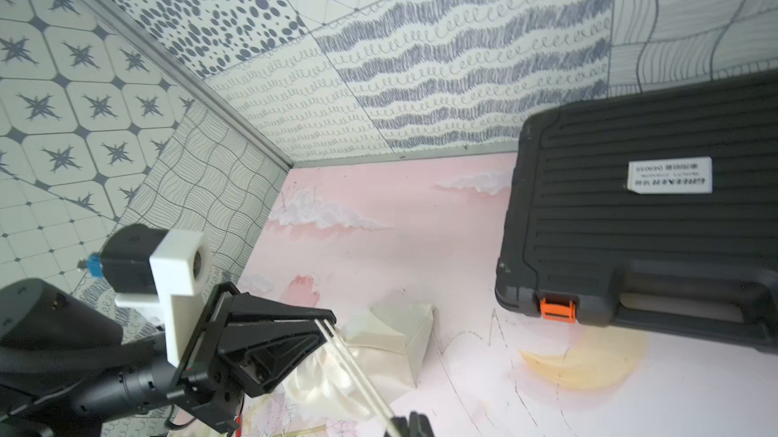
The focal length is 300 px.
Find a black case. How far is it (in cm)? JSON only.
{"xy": [742, 246], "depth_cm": 27.5}
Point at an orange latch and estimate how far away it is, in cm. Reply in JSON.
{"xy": [563, 313], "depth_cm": 34.6}
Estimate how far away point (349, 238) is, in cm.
64.6
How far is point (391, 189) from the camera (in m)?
0.641
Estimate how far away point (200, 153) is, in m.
0.735
